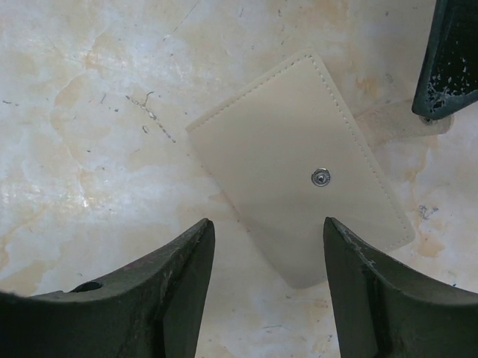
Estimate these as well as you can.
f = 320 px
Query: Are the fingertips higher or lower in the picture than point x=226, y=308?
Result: Higher
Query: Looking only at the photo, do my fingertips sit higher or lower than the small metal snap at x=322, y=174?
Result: Lower
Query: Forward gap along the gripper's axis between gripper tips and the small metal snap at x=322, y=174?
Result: 0.7 in
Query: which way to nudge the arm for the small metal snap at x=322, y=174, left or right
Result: Right
